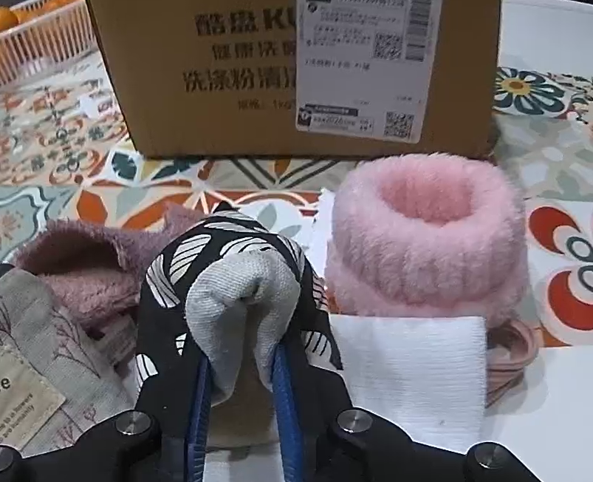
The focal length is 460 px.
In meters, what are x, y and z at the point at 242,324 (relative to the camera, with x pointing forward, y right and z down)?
(0.104, -0.012, 0.020)

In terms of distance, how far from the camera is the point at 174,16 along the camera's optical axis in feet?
0.72

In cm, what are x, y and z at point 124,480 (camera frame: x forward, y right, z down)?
(6.5, -2.7, 4.1)

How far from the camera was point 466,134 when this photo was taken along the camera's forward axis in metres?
0.25

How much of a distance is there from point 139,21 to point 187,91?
0.05 m

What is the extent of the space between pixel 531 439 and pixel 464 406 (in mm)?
40

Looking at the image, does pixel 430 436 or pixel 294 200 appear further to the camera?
pixel 294 200

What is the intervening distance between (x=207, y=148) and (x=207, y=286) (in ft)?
0.66

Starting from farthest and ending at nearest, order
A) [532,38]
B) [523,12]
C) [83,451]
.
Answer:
[523,12]
[532,38]
[83,451]

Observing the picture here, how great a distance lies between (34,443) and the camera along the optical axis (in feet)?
0.40

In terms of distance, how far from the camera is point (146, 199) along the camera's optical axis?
10.59 inches

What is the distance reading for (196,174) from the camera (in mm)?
283

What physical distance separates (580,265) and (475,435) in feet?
0.39

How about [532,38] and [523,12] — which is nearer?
[532,38]

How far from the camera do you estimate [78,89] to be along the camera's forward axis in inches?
16.56

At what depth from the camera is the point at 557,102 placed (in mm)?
318

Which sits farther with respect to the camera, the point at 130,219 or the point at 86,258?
the point at 130,219

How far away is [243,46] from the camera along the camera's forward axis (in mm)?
230

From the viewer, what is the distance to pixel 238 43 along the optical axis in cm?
22.9

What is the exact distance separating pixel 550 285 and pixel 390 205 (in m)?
0.10

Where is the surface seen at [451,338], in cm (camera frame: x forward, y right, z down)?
(14.2, 5.1, 3.2)

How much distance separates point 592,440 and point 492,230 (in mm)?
98

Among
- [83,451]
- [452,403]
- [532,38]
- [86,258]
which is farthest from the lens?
[532,38]
